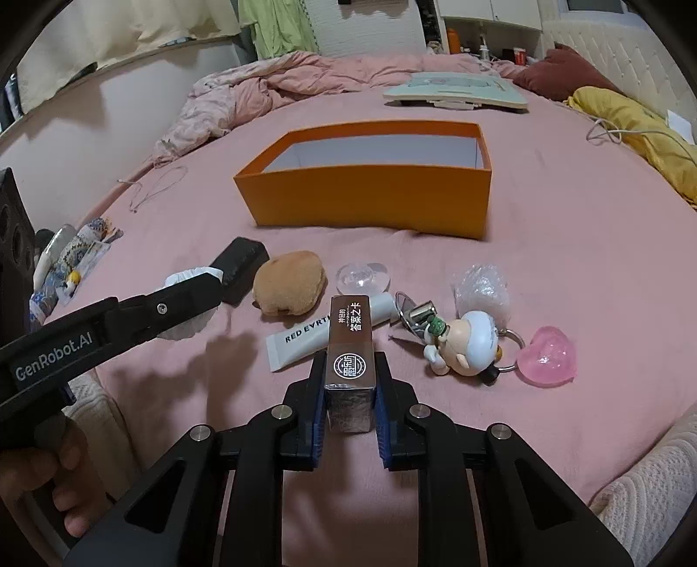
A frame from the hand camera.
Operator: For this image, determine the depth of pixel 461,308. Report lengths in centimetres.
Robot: 15.0 centimetres.
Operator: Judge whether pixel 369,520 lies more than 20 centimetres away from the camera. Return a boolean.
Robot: False
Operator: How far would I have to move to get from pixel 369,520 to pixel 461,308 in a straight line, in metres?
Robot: 0.126 metres.
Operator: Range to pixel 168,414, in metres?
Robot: 0.142 metres.
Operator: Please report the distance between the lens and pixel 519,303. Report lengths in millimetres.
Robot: 151 millimetres.
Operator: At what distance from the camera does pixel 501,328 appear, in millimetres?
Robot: 137 millimetres.
